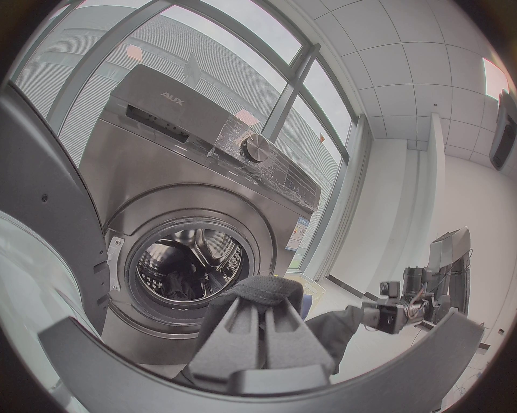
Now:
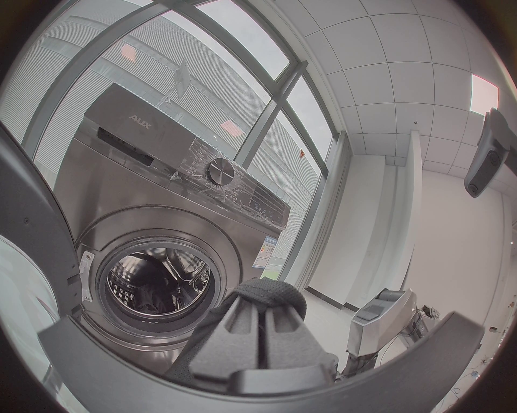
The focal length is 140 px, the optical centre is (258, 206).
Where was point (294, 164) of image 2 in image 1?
[311, 151]
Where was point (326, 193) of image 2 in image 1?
[348, 179]
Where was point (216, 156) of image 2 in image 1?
[251, 132]
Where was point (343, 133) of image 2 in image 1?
[362, 116]
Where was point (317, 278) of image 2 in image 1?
[338, 266]
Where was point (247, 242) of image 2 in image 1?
[281, 223]
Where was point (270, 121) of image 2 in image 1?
[288, 107]
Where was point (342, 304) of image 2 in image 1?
[363, 293]
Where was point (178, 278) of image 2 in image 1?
[206, 265]
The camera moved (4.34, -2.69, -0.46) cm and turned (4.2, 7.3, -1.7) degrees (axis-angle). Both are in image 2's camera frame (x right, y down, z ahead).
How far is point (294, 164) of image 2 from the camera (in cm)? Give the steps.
Same point in image 1: (311, 151)
Lens distortion: small
Without the rotation = (311, 151) rotated by (-4.2, -7.3, 1.7) degrees = (292, 166)
Shift in x = 292 - 294 = -2 px, too small to triangulate
Depth by eye ~ 169.3 cm
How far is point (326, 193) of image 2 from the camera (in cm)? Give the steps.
Same point in image 1: (348, 179)
Lens distortion: too large to triangulate
Depth by eye ~ 201.6 cm
